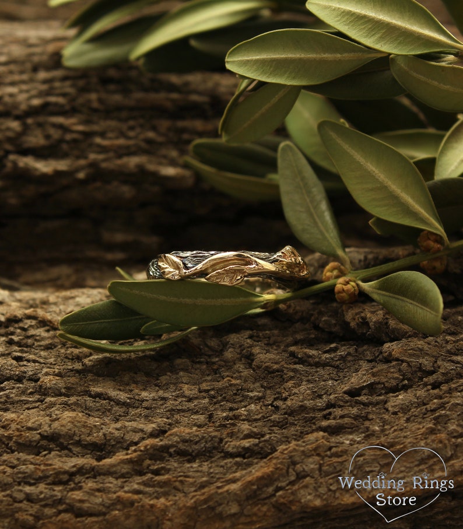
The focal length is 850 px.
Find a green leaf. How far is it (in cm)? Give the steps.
Location: (297, 57)
Endpoints: (226, 58), (382, 53)
Size in pixels = sqrt((382 - 226)^2 + (58 - 53)^2) = 156 px
True size ≈ 2.0 cm
Distance from the camera = focal length * true size / size in pixels = 850 * 2.0 / 156 = 10.9 cm
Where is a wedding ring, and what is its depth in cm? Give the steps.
Location: (230, 266)
Endpoints: (148, 266), (307, 267)
Size in pixels = sqrt((307 - 148)^2 + (267 - 266)^2) = 159 px
True size ≈ 2.2 cm
Distance from the camera = focal length * true size / size in pixels = 850 * 2.2 / 159 = 11.8 cm
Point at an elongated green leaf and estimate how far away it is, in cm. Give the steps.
Location: (186, 300)
Endpoints: (110, 293), (265, 301)
Size in pixels = sqrt((265 - 110)^2 + (301 - 293)^2) = 155 px
True size ≈ 2.0 cm
Distance from the camera = focal length * true size / size in pixels = 850 * 2.0 / 155 = 11.0 cm
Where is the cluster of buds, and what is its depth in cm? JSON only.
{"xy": [432, 248], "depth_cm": 11.3}
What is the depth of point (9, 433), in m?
0.106
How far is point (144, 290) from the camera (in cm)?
10.8
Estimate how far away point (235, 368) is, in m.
0.116
